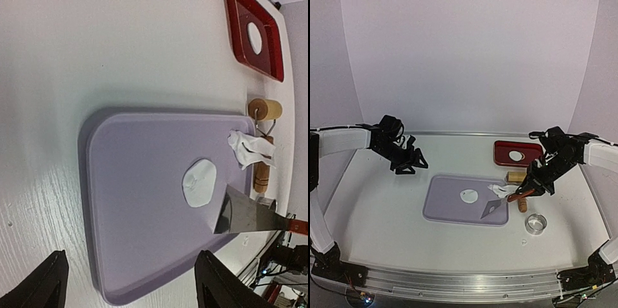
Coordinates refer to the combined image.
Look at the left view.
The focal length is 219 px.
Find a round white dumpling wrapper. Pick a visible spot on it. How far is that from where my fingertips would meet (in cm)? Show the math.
Where the fingertips would meet: at (135, 260), depth ≈ 9.4 cm
Round white dumpling wrapper: at (199, 183), depth ≈ 28.1 cm
Ahead = object depth − fingertip depth = 28.1 − 9.4 = 18.7 cm
Right of the fingertips ≈ 8.7 cm
Down from the fingertips ≈ -0.8 cm
Total distance = √(ahead² + right² + down²) = √(18.7² + 8.7² + (-0.8)²) = 20.6 cm
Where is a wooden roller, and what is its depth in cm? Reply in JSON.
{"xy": [265, 109], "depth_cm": 32.6}
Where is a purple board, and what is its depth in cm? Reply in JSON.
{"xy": [140, 173], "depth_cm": 22.4}
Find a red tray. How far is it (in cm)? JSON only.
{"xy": [272, 64], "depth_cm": 42.2}
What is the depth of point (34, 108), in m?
0.160
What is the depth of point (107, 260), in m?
0.211
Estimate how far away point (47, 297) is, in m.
0.067
